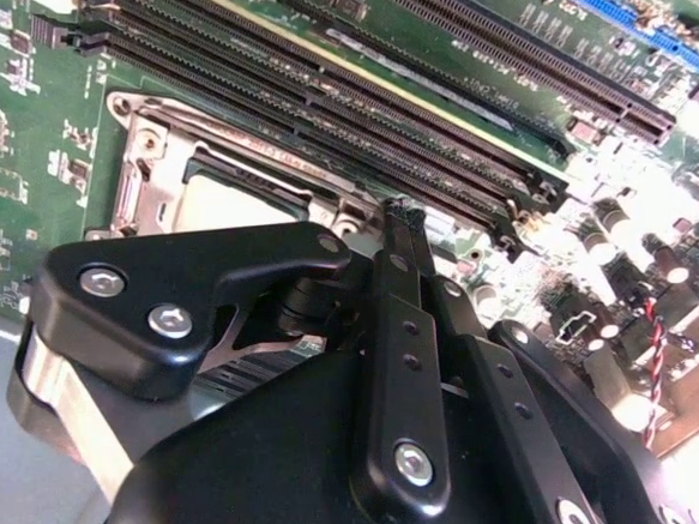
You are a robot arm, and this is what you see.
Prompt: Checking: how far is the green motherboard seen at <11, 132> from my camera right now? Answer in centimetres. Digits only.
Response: 16.1

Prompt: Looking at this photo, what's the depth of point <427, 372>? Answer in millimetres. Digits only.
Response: 83

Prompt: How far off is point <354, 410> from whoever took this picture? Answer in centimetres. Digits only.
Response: 7.6

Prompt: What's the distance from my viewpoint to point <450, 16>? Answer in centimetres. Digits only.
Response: 11.9

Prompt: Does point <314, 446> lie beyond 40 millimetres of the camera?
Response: Yep

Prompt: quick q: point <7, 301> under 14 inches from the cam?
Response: Yep

